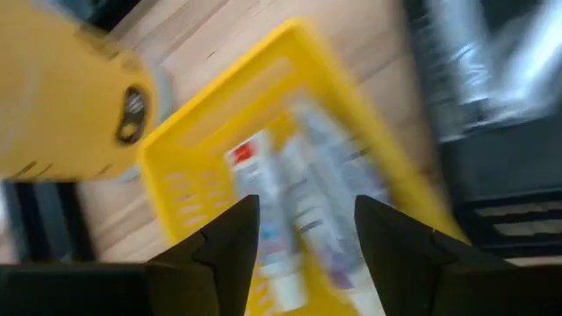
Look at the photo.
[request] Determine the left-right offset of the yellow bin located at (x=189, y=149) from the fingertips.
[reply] Left 6.5 cm.
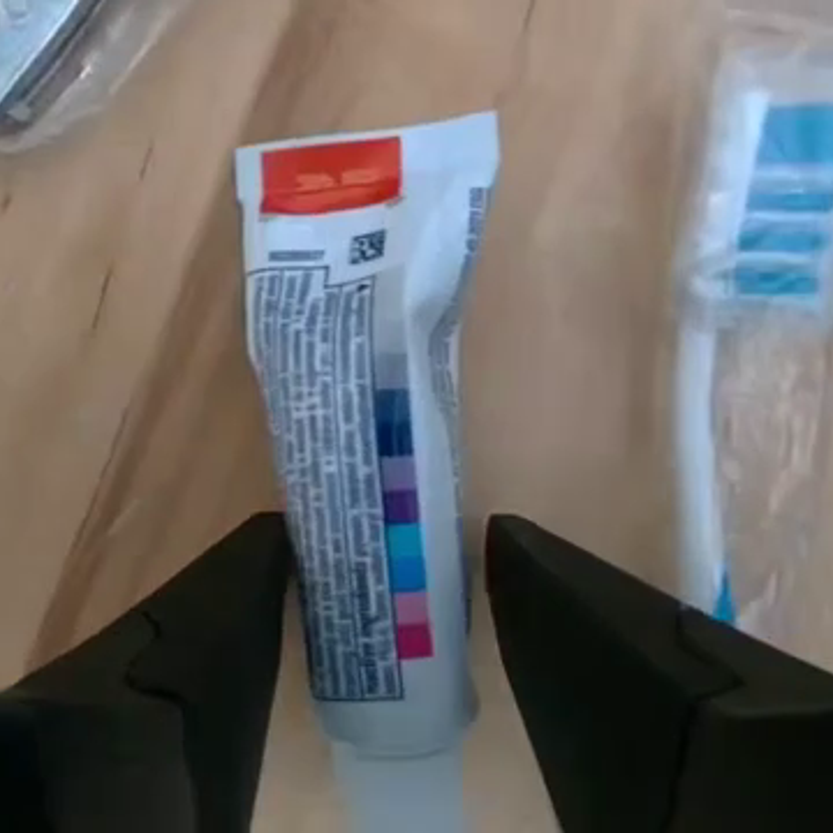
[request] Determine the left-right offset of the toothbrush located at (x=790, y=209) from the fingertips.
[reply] Right 5.5 cm.
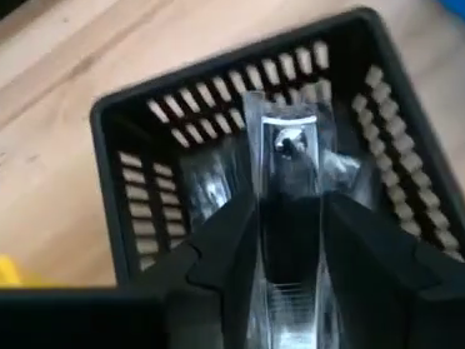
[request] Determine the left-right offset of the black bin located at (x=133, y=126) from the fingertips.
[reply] Left 5.9 cm.
